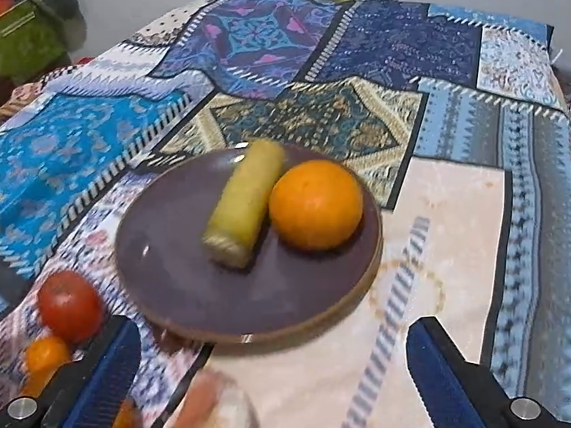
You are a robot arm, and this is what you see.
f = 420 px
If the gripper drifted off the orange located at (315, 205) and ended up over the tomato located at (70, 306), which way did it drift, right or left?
Left
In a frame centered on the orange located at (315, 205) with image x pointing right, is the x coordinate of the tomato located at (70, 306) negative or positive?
Negative
